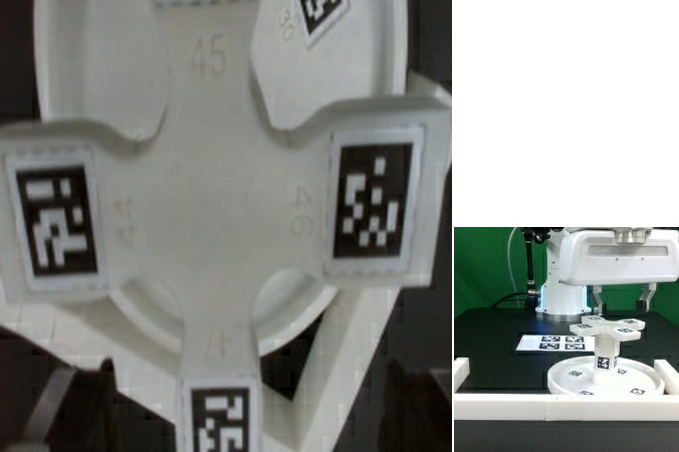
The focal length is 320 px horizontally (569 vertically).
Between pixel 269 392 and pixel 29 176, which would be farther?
pixel 269 392

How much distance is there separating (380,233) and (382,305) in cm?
11.2

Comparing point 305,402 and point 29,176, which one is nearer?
point 29,176

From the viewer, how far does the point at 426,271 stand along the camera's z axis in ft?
0.313

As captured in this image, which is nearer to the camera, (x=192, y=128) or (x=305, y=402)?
(x=192, y=128)

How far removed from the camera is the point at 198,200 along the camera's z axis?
0.294ft

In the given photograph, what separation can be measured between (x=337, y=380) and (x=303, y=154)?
144mm

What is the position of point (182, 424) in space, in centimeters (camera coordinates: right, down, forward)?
(-1.6, 3.9, 10.9)

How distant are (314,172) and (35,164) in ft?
0.252

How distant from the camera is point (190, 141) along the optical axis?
8.6 cm

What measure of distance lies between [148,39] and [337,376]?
16.4 cm

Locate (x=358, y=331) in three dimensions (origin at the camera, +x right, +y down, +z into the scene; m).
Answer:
(0.079, 0.038, 0.196)

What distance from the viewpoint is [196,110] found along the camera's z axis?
8.4cm

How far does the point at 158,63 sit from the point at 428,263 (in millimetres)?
148

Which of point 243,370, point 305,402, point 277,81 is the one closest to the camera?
point 243,370

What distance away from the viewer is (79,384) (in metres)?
0.073

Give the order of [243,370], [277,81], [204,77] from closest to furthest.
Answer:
[204,77] → [243,370] → [277,81]

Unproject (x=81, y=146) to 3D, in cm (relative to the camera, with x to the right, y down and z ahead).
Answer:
(-4.0, -1.2, 8.6)

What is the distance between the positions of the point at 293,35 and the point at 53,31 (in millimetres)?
133

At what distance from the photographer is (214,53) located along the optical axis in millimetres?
81

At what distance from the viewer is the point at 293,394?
243mm

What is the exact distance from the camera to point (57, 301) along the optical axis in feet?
0.321

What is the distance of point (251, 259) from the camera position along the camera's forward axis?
0.309 ft
